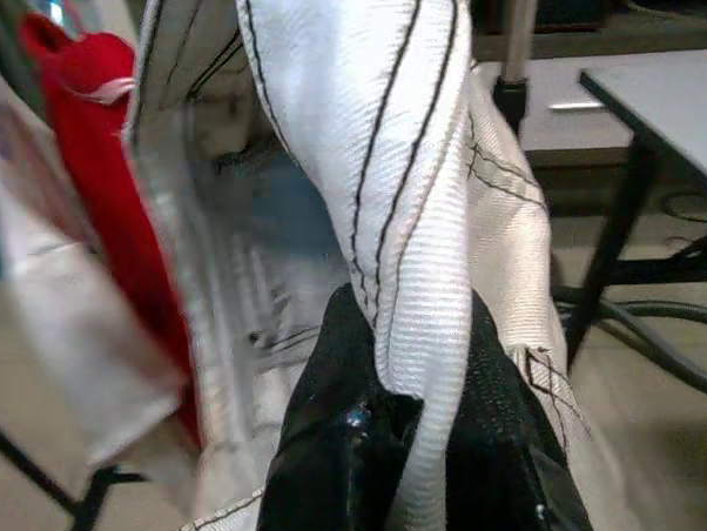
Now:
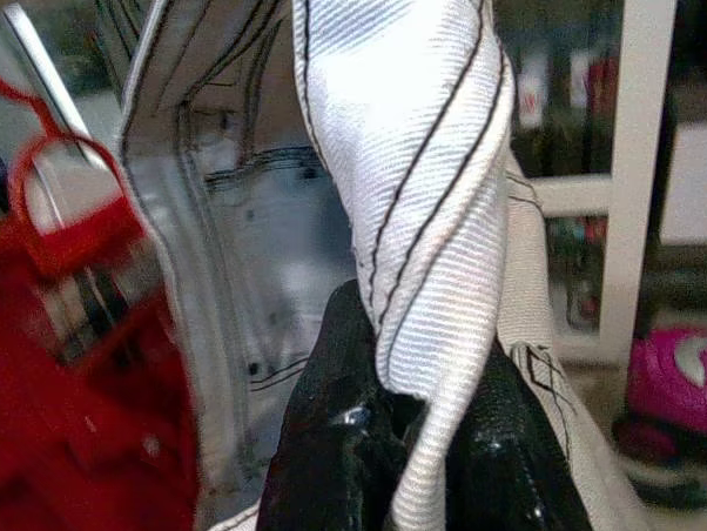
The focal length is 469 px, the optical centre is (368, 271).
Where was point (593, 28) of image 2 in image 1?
out of view
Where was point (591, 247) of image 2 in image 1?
hidden
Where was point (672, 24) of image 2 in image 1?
out of view
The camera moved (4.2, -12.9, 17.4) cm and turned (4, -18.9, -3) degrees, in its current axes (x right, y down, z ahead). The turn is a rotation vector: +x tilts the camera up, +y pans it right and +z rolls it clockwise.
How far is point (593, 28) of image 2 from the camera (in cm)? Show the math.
Same point in image 1: out of view, so can't triangulate
Depth ≈ 66.2 cm
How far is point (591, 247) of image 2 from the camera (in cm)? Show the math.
Same point in image 1: hidden, so can't triangulate
Depth ≈ 83.9 cm
